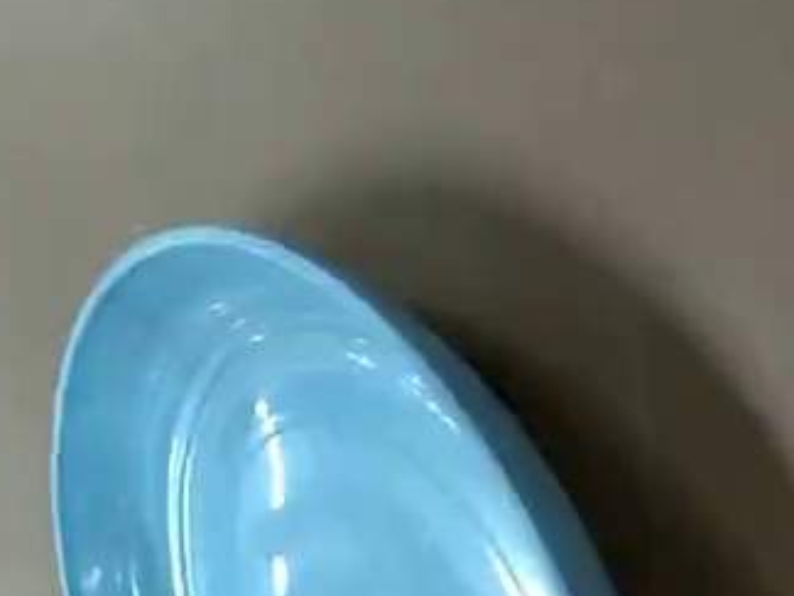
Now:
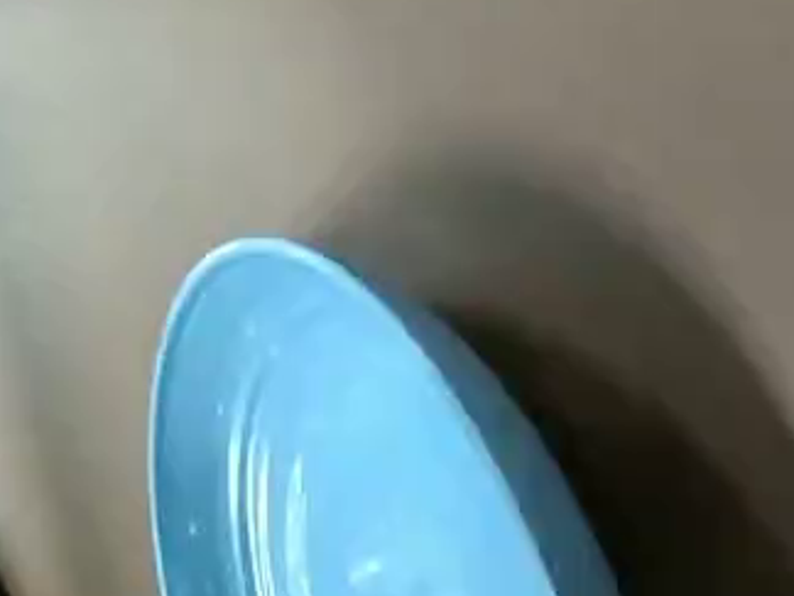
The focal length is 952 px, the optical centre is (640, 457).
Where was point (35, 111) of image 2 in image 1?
out of view
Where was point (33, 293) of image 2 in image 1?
out of view
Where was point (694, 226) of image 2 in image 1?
out of view
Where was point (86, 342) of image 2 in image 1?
out of view
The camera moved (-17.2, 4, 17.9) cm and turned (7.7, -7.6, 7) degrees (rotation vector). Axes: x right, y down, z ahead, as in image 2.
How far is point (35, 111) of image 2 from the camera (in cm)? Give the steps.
Match in image 1: out of view, so can't triangulate
Estimated depth: about 32.3 cm
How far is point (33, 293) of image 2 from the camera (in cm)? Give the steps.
Match in image 1: out of view, so can't triangulate
Estimated depth: about 36.5 cm
